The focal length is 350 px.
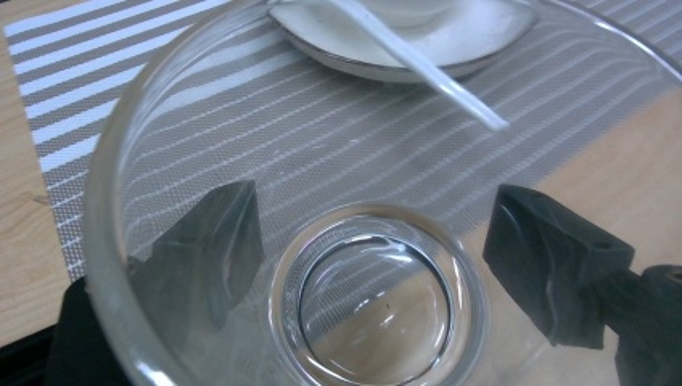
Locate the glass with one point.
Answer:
[242, 127]

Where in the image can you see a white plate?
(483, 31)

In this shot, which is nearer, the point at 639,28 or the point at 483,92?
the point at 483,92

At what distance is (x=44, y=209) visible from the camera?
18.0cm

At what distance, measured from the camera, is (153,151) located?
0.652ft

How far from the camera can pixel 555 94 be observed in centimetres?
21.4

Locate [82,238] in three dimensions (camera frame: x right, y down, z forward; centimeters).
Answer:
(-12.5, 2.2, 16.8)

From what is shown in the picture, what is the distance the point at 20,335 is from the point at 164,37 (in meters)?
0.198

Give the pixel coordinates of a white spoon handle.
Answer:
(438,76)

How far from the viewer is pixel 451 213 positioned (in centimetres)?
17.7

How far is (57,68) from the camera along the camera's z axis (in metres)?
0.232

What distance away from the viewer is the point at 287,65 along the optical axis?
0.760 ft

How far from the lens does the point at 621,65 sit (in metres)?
0.225

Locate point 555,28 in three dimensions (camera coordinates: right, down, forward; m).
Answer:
(0.151, -0.117, 0.244)

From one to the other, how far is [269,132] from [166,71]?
88mm

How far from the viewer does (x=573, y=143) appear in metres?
0.196

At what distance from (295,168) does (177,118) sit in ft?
0.269

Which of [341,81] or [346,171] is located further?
[341,81]

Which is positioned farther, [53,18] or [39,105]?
[53,18]

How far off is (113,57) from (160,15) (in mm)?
50
